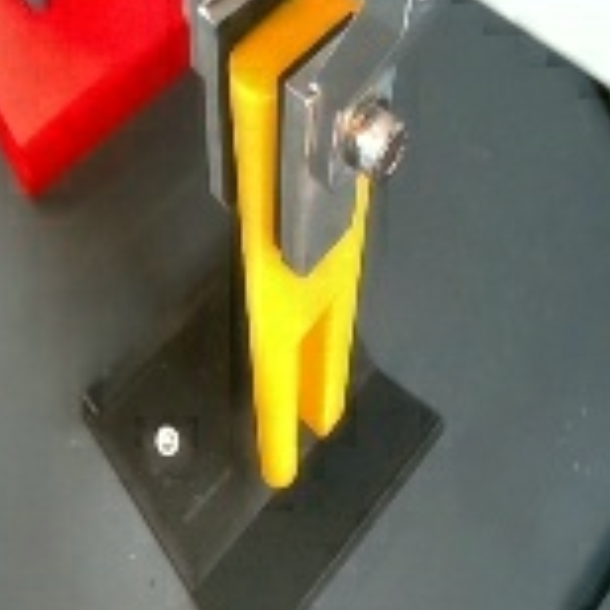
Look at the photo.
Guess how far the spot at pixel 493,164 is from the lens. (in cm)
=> 36.0 cm
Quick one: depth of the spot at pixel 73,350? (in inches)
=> 10.4 in
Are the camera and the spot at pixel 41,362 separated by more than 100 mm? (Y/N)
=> Y
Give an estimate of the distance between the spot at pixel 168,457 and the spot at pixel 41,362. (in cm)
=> 6.4 cm
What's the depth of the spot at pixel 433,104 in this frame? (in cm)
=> 35.1 cm
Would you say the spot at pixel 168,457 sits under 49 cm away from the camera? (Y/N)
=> Y
